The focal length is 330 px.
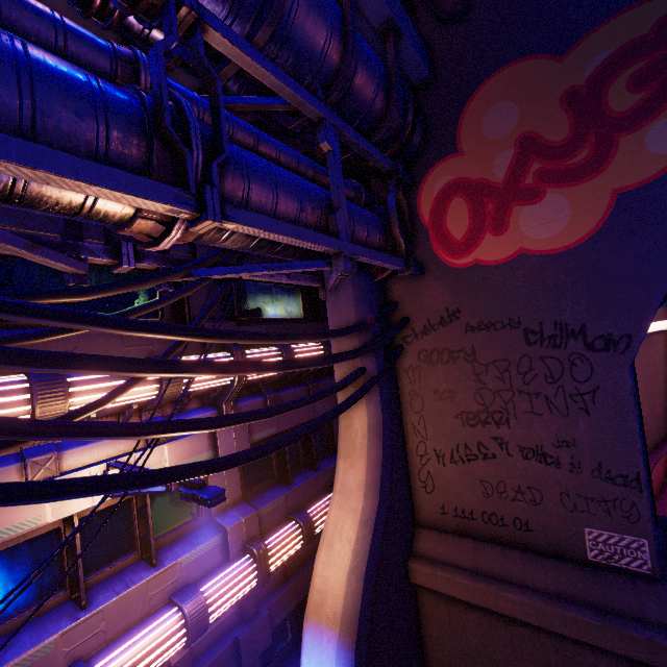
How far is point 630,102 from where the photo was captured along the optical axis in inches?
228

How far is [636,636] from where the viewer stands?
18.2ft

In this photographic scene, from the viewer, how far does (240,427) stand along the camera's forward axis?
320 inches

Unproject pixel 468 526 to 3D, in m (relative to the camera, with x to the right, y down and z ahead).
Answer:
(3.14, 4.50, 7.76)

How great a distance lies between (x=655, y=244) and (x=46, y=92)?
328 inches

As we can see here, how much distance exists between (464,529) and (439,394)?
3.19 meters

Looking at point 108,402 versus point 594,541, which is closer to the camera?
point 108,402

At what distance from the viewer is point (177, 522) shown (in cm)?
752

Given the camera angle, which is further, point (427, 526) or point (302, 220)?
point (427, 526)

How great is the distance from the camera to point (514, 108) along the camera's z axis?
22.4 feet

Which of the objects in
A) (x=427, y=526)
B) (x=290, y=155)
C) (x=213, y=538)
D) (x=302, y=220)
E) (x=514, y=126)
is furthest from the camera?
(x=427, y=526)

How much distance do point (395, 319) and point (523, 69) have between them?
226 inches

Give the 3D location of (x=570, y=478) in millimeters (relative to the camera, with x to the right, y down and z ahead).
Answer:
(4660, 2857, 6555)

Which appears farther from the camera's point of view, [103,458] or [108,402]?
[103,458]

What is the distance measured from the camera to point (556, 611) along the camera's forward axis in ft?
20.3

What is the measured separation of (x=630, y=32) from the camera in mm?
5754

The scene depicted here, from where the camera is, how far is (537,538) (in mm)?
6941

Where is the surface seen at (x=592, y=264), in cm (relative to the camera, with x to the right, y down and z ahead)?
(482, -129, 620)

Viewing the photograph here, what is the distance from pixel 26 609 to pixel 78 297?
555 cm

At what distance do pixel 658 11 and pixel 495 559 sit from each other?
10555 millimetres

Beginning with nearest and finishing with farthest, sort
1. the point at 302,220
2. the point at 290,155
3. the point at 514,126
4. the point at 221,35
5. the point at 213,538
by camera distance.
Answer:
the point at 221,35 < the point at 302,220 < the point at 290,155 < the point at 514,126 < the point at 213,538

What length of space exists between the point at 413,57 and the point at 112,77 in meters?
6.06

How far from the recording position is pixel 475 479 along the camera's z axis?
25.0 feet
